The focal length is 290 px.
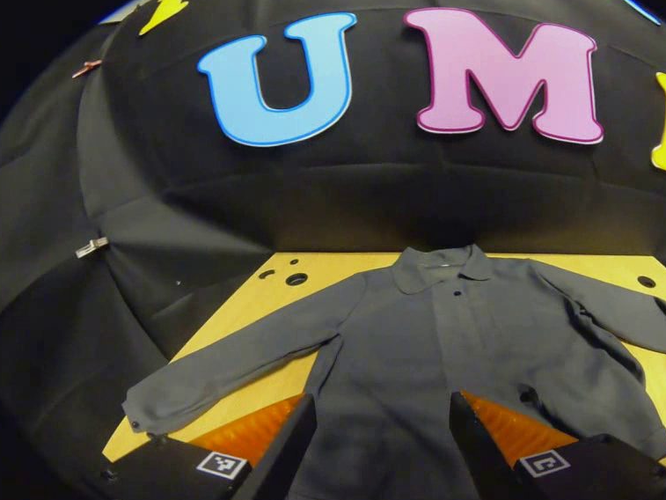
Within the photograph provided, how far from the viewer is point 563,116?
317 mm

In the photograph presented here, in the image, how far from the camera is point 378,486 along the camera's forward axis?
18.5 cm

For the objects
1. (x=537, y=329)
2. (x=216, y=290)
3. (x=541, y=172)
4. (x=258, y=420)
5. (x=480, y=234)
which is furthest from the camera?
(x=216, y=290)

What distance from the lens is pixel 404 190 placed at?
1.762ft

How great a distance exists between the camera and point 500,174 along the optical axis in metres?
0.447

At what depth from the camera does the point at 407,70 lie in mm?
377

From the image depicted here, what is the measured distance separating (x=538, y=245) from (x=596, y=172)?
0.809 ft

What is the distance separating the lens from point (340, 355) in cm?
39.7

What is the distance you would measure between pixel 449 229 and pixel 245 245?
0.548 metres

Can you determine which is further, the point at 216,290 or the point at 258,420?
the point at 216,290

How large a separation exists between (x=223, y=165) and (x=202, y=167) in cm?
6.7

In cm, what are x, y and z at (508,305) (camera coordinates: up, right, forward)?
(-10.7, 30.0, 40.9)

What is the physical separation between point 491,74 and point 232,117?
49.3cm

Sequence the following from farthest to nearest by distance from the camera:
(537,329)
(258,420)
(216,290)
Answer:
1. (216,290)
2. (537,329)
3. (258,420)

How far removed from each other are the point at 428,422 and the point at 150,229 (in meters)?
0.832

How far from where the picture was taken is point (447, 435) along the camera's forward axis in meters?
0.225

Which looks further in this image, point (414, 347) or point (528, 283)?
point (528, 283)

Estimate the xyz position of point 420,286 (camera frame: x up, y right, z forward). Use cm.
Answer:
(-8.1, 17.0, 53.0)

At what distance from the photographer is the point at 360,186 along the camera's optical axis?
21.97 inches

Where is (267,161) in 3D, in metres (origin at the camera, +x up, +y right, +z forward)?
(0.213, -0.143, 0.564)

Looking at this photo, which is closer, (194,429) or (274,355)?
(194,429)

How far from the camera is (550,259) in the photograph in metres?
0.515

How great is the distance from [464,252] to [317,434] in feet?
1.707
